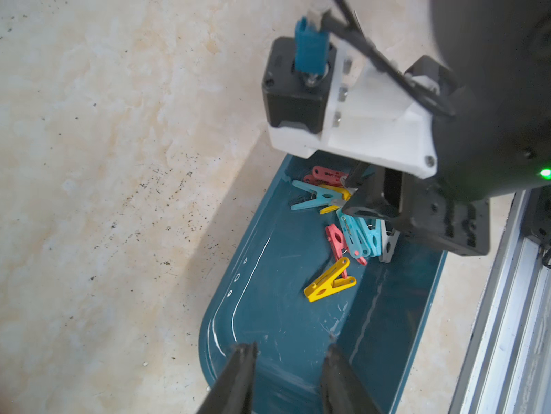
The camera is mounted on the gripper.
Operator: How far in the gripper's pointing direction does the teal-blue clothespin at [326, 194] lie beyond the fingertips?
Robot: 0.175 meters
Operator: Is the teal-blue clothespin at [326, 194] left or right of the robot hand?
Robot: Right
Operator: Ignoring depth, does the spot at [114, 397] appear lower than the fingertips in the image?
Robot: Yes
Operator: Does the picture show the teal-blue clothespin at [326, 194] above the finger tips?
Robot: Yes
